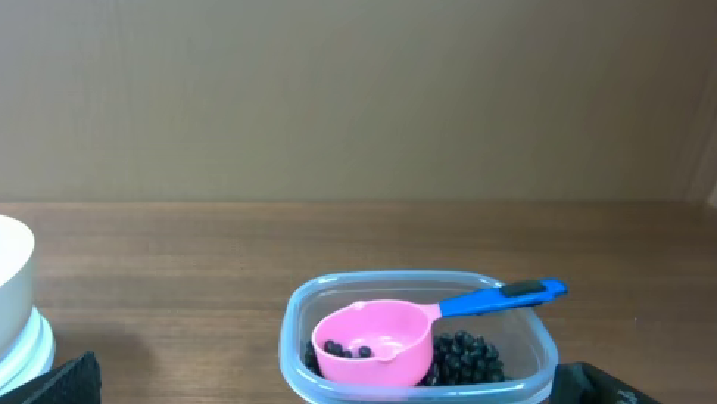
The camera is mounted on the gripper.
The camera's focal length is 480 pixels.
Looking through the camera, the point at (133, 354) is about 36 centimeters away.
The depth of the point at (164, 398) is 32 centimeters.
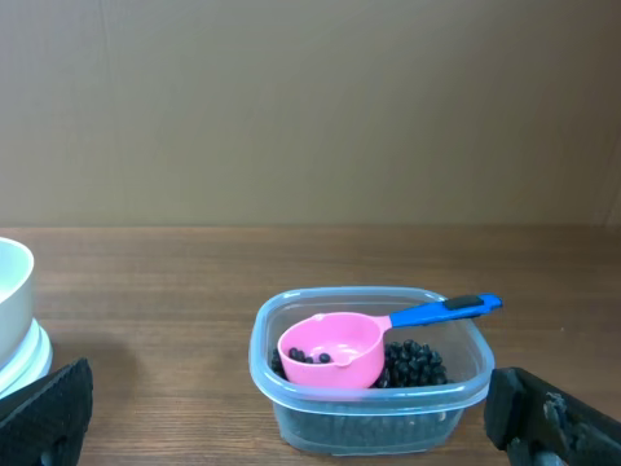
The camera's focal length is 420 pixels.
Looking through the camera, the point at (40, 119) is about 55 centimeters away.
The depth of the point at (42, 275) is 49 centimeters.
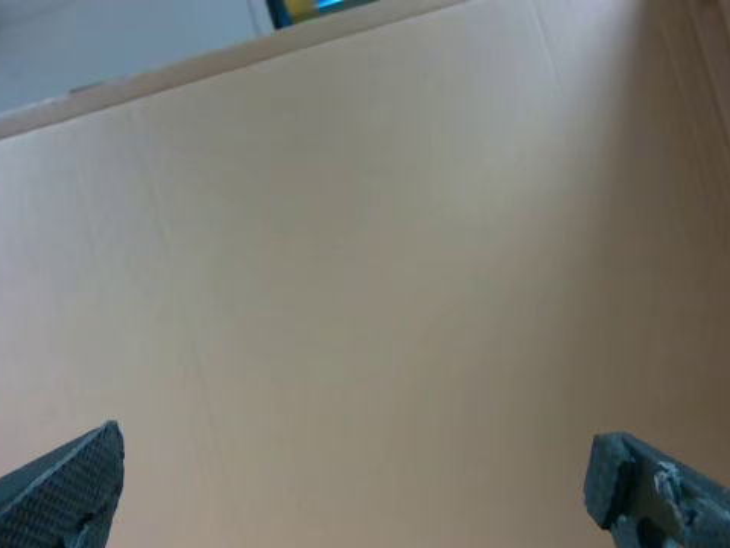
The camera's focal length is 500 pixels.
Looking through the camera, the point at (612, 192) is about 64 centimeters away.
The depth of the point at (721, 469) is 63 centimeters.
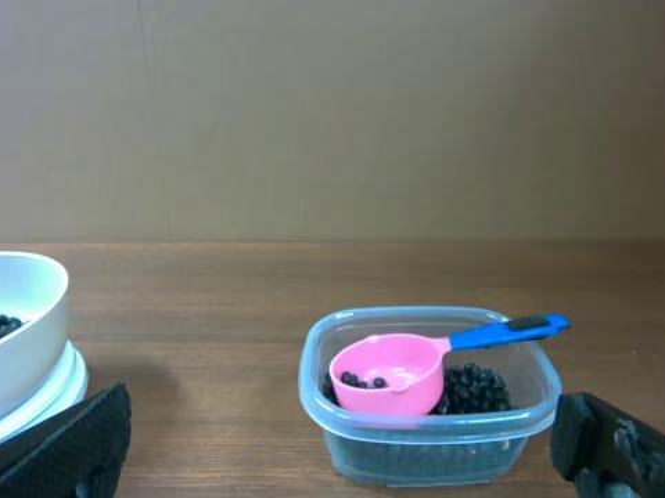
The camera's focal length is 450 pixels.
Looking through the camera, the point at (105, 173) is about 60 centimeters away.
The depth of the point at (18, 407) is 30 centimeters.
